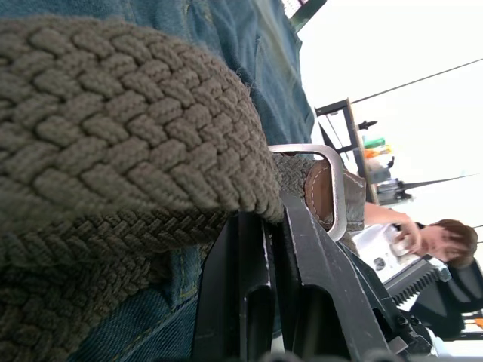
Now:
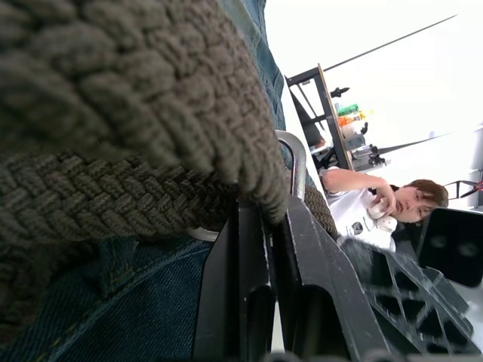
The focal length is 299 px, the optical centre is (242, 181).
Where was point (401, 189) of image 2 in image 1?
[427, 228]
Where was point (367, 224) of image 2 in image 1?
[389, 260]
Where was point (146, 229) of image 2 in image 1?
on the gripper
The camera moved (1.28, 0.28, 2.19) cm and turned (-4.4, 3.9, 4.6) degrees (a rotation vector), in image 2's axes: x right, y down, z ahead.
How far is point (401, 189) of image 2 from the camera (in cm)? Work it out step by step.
Same point in image 1: (427, 228)
Lens distortion: small
Corrected for the turn = (427, 228) rotated by (4.4, -3.9, -4.6) degrees = (401, 190)
Disparity in y = 190 − 189 = 1 px, too small to triangulate
Depth ≈ 114.2 cm
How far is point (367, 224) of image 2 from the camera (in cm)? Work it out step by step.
Same point in image 1: (389, 260)
Lens distortion: small
Corrected for the turn = (389, 260) rotated by (4.4, -3.9, -4.6) degrees = (367, 223)
Disparity in y = 223 − 224 = -1 px, too small to triangulate
Depth ≈ 111.1 cm
